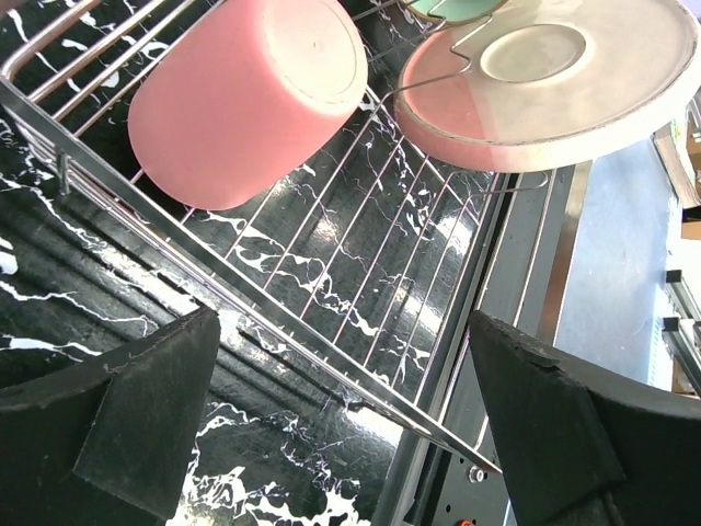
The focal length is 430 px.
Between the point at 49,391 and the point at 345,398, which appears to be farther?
the point at 345,398

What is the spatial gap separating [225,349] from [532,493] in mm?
196

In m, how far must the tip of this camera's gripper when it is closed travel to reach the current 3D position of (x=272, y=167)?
0.08

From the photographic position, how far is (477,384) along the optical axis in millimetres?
407

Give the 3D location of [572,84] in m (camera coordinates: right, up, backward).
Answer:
(0.143, 0.118, -0.274)

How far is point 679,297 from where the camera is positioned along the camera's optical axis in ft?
2.80

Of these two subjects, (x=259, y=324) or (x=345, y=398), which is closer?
(x=259, y=324)

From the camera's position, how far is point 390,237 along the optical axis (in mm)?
359

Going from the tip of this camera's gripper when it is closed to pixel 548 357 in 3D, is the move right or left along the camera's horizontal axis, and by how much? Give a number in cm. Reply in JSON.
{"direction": "right", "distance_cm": 5.0}

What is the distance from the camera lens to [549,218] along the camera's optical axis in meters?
0.53

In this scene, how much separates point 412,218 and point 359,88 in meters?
0.22

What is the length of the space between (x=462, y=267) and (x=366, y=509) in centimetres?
22.8

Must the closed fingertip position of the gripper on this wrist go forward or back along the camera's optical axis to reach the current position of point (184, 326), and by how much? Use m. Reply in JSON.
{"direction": "back", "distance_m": 0.024}

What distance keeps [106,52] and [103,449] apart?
0.771ft

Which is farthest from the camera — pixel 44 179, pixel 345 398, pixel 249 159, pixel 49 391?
pixel 345 398

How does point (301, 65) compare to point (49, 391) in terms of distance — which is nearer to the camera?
point (49, 391)

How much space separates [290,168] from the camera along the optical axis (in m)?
0.19

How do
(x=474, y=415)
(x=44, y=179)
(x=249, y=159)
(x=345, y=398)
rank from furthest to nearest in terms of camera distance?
(x=474, y=415)
(x=345, y=398)
(x=44, y=179)
(x=249, y=159)

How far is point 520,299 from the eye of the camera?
0.45 meters

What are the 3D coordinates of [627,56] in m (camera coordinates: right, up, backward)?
(0.176, 0.135, -0.271)

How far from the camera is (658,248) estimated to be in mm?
831

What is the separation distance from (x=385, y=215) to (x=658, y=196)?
802 mm

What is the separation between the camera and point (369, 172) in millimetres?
351

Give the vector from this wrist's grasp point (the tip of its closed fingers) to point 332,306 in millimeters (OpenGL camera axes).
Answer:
(-12, -9, -162)

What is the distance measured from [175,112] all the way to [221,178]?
0.107ft

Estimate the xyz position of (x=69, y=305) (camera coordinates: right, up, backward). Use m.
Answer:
(-0.139, -0.019, -0.209)

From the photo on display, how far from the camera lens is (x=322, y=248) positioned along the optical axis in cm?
31.2
